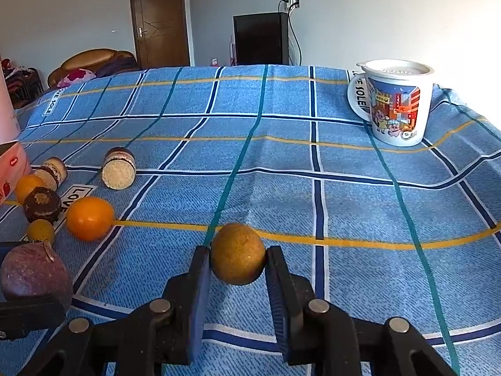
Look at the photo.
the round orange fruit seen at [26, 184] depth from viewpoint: 21.4 cm
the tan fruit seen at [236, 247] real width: 2.3 cm
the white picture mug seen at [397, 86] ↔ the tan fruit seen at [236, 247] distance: 26.7 cm
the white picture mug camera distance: 25.0 cm
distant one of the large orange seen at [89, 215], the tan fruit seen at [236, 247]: the large orange
